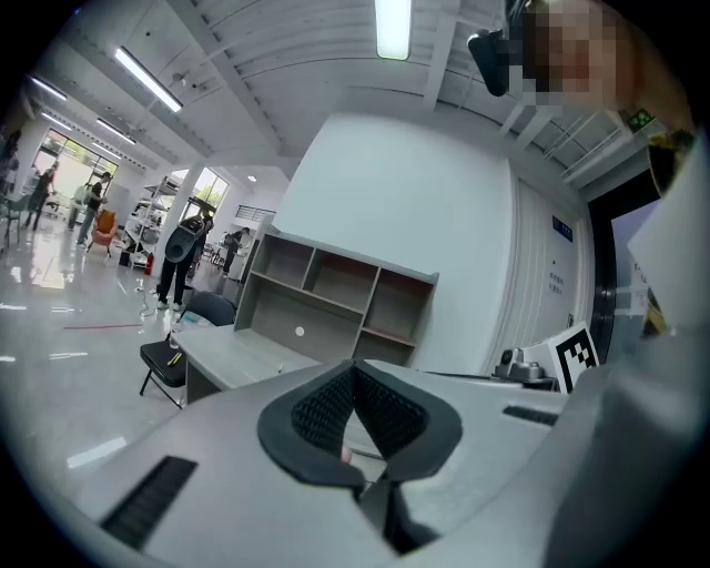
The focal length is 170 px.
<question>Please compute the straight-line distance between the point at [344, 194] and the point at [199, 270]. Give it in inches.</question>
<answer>190.7 inches</answer>
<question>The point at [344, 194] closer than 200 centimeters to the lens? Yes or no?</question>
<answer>Yes</answer>
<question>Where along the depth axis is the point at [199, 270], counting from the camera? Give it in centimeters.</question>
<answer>349.2 centimeters</answer>
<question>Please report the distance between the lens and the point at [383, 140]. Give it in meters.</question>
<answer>0.926 meters</answer>
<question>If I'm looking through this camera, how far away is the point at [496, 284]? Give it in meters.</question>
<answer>0.768 meters</answer>
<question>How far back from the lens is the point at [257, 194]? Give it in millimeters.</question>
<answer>4644 millimeters</answer>
